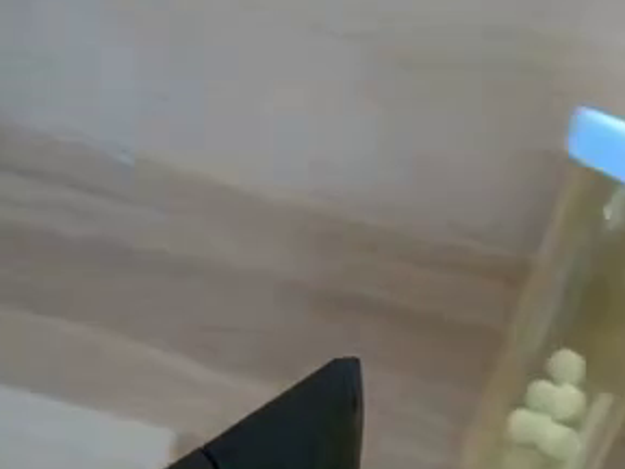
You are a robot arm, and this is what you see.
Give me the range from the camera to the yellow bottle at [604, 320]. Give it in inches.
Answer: ~4.5 inches
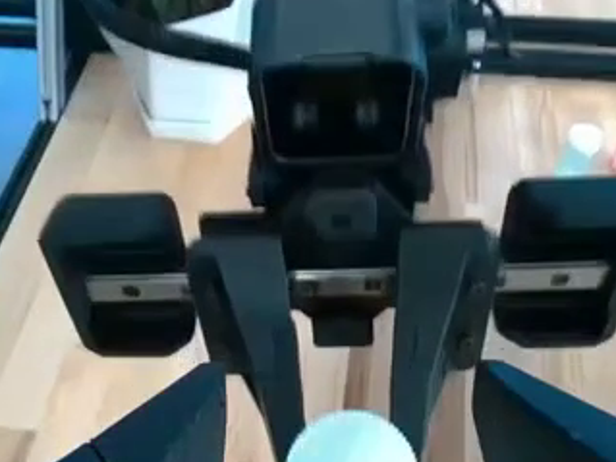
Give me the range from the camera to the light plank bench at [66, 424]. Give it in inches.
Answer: ~17.6 inches
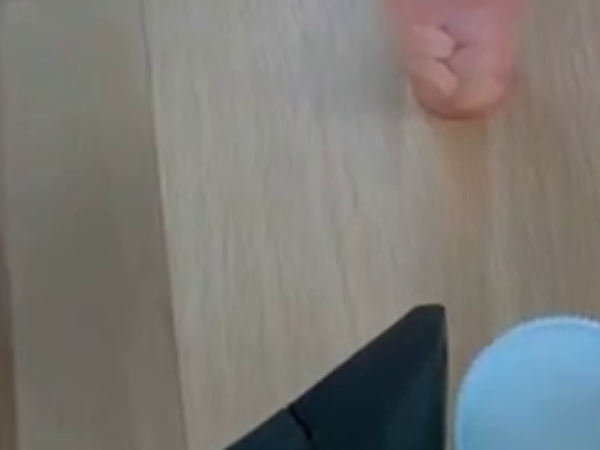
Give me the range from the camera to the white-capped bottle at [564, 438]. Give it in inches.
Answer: ~3.4 inches
